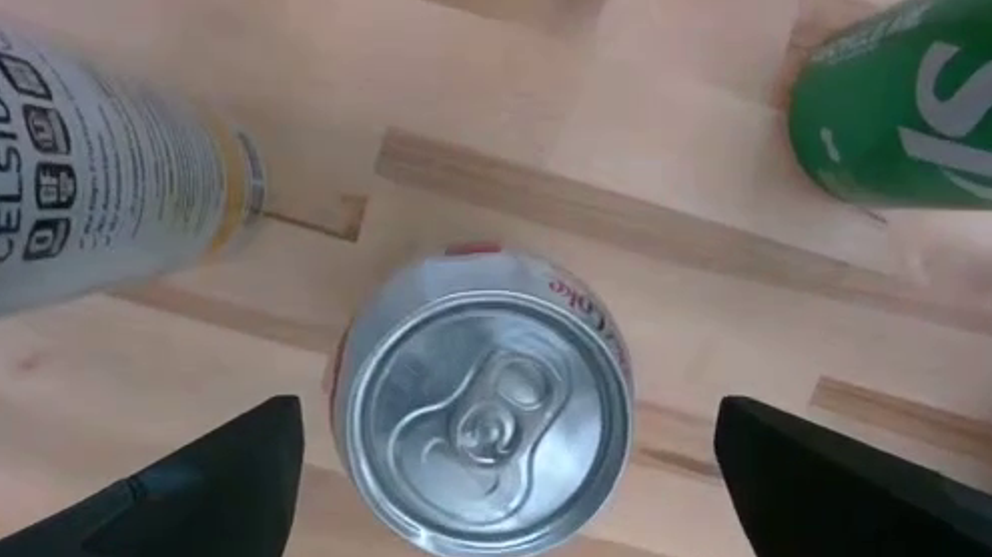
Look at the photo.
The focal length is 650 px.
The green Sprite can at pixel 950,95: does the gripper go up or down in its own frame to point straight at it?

up

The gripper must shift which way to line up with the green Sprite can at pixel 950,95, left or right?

right

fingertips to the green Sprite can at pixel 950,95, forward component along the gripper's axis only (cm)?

6.8

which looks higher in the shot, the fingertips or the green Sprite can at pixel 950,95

the green Sprite can at pixel 950,95

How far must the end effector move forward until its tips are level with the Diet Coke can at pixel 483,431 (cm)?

1.1

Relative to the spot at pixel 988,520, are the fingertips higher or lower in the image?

higher

